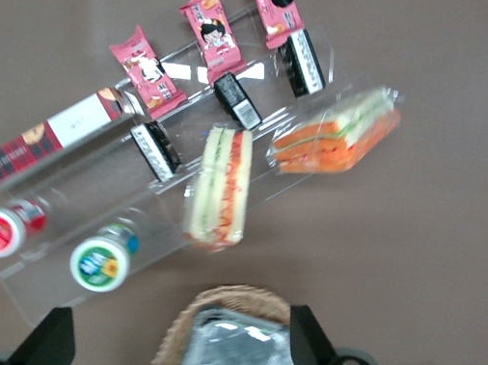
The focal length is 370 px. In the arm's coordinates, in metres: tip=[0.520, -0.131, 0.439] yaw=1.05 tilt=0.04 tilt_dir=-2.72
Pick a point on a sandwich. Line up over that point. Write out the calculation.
Sandwich: at (218, 192)
Spot straight below the gripper: (206, 215)
Offset right in the picture: about 0.012 m
Offset up in the picture: about 0.019 m
Picture right, in the arm's axes = (cos(yaw), sin(yaw)) = (cos(1.05), sin(1.05)) = (0.498, 0.867)
Picture up, in the arm's axes = (-sin(yaw), cos(yaw)) = (-0.867, 0.498)
Move = offset right * picture right + offset up * picture up = 0.012 * (0.498, 0.867) + 0.019 * (-0.867, 0.498) = (-0.010, 0.020) m
Goal = tip + move = (0.520, -0.131) + (-0.010, 0.020) = (0.510, -0.111) m
Length of the move = sqrt((-0.010)^2 + 0.020^2) = 0.022 m
Lined up already (within 0.02 m)? 0.022 >= 0.02, so no
